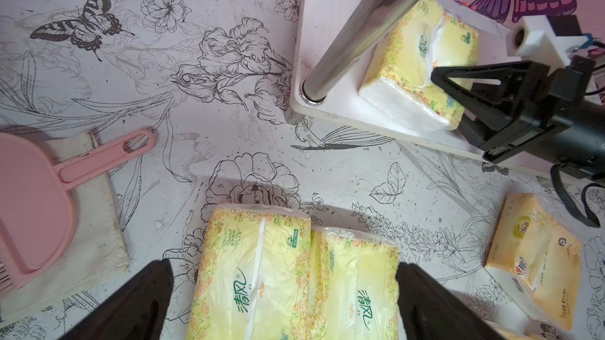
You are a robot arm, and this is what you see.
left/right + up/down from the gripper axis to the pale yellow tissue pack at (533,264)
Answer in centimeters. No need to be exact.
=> Move the gripper 32 cm to the right and 18 cm down.
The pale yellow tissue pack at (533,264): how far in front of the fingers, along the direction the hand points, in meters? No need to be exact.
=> Approx. 0.14 m.
